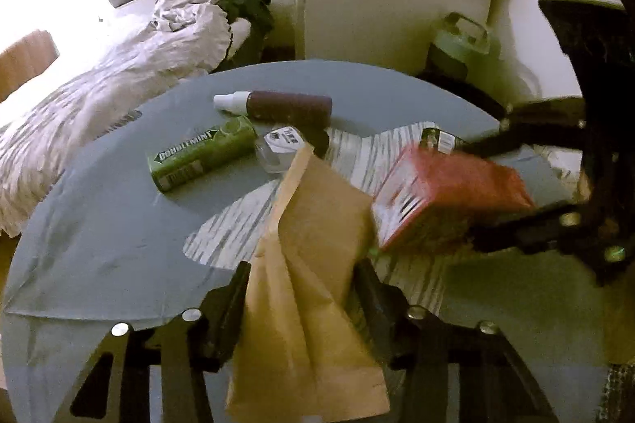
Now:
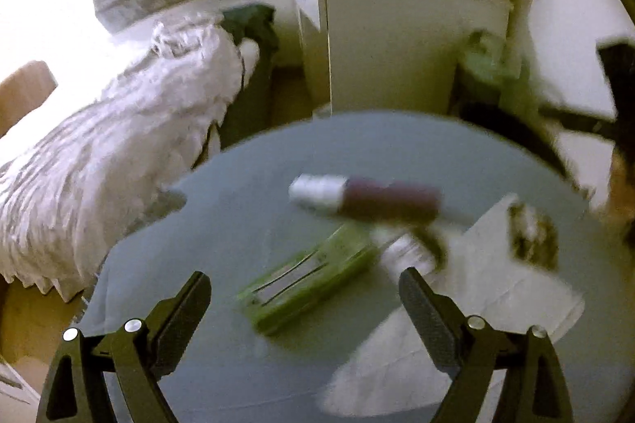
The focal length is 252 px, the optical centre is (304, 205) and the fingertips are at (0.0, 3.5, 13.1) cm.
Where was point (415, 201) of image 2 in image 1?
[303, 104]
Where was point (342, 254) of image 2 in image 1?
[226, 133]
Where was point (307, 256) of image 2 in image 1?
[201, 133]
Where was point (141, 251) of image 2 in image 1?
[101, 146]
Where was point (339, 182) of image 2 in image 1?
[248, 92]
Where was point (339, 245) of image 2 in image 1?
[226, 127]
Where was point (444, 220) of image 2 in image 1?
[342, 128]
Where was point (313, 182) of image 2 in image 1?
[230, 94]
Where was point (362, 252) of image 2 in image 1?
[244, 132]
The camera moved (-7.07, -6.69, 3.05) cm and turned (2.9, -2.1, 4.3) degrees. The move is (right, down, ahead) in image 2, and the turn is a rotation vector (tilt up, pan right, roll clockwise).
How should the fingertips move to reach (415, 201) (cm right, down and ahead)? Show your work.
In image 1: (303, 104)
Lens distortion: too large to triangulate
Estimated depth ≈ 15.8 cm
Right of the camera ≈ 7.5 cm
Down from the camera ≈ -0.3 cm
Offset = (right, down, depth) - fingertips = (7.5, -0.3, 15.8) - (0.0, 3.5, 13.1) = (7.5, -3.8, 2.7) cm
Would the fingertips close on that exact spot? no
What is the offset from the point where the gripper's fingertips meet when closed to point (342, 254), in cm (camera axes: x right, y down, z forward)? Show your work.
In image 1: (226, 133)
Lens distortion: small
With the camera's turn undone = (226, 133) rotated by (-2.9, 2.1, -4.3) degrees = (232, 153)
Shift in x = 232 - 342 = -110 px
Pixels from centre = 232 - 304 = -72 px
Depth = (focal length × move right - pixels from centre × move ahead) / shift = (252 × (-7.07) - (-72) × 3.05) / (-110) = (-1781.64 - (-219.6)) / (-110) = -1562.04 / (-110) = 14.2 cm
Right of the camera = (x - centre x) × depth / focal length = (342 - 304) × 14.2 / 252 = 2.1 cm
Down from the camera = (y - centre y) × depth / focal length = (254 - 205) × 14.2 / 252 = 2.8 cm
Offset = (right, down, depth) - fingertips = (2.1, 2.8, 14.2) - (0.0, 3.5, 13.1) = (2.1, -0.7, 1.1) cm
Would the fingertips close on that exact spot? maybe
